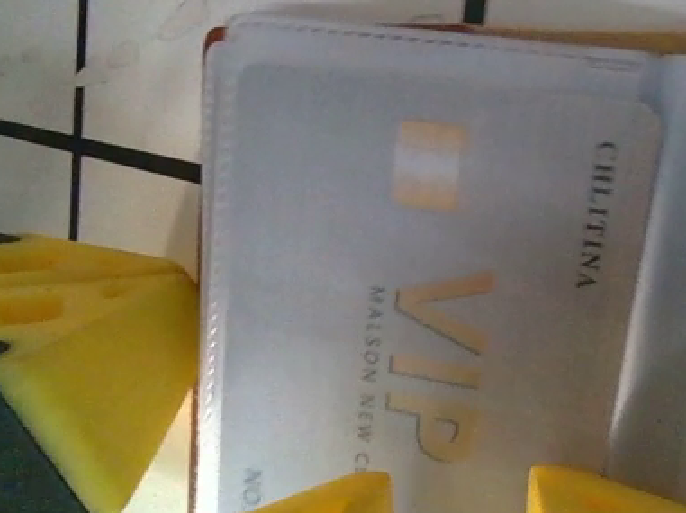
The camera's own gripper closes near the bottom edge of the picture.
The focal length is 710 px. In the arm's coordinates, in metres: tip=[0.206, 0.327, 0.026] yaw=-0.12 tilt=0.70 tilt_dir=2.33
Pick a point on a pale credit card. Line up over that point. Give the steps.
Pale credit card: at (463, 292)
Spot straight below the gripper: (463, 505)
Offset right in the picture ≈ 0.001 m
Offset up in the picture ≈ 0.028 m
Picture right, in the arm's axes = (cos(yaw), sin(yaw)) = (cos(-0.12), sin(-0.12)) = (0.993, -0.120)
Picture up, in the arm's axes = (-sin(yaw), cos(yaw)) = (0.120, 0.993)
Move = offset right * picture right + offset up * picture up = 0.001 * (0.993, -0.120) + 0.028 * (0.120, 0.993) = (0.004, 0.028) m
New position = tip + move = (0.206, 0.327) + (0.004, 0.028) = (0.210, 0.355) m
Distance to move = sqrt(0.004^2 + 0.028^2) = 0.028 m
Already lined up (within 0.02 m)? 0.028 >= 0.02, so no
